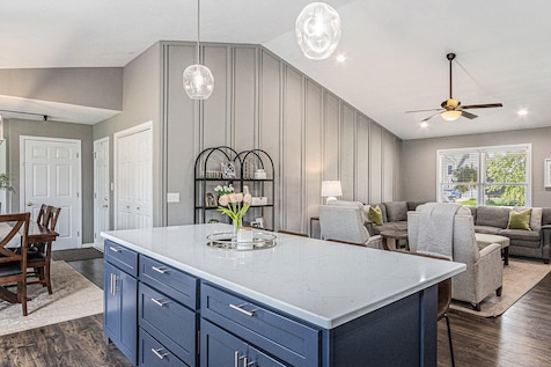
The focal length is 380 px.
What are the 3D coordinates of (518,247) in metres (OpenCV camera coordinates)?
(4.07, 1.07, 6.05)

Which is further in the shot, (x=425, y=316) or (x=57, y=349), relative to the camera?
(x=57, y=349)

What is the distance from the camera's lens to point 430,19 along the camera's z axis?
434cm

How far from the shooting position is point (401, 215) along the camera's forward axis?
789cm

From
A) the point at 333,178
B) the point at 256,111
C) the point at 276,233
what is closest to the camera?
the point at 276,233

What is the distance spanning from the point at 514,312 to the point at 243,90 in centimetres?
434

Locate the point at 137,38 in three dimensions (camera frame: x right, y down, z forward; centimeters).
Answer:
(-170, -179, 481)

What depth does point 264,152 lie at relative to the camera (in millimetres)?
5699

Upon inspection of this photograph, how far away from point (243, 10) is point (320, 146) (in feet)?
9.54

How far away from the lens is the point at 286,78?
6080mm

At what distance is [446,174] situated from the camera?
7896 millimetres

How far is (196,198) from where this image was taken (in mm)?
5195

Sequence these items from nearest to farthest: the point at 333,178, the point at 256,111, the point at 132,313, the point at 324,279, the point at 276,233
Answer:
the point at 324,279, the point at 132,313, the point at 276,233, the point at 256,111, the point at 333,178

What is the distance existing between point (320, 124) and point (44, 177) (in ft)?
16.2

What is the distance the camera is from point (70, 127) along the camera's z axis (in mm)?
7103

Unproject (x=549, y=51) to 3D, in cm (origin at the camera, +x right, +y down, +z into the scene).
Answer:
(337, -162, 442)

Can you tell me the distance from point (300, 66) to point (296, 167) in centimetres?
163

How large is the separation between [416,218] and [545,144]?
14.6 feet

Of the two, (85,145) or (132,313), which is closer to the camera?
(132,313)

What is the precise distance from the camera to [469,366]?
2514 mm

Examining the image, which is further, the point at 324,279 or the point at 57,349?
the point at 57,349

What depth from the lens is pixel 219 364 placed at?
162 centimetres

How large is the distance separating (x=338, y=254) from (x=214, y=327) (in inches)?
31.1
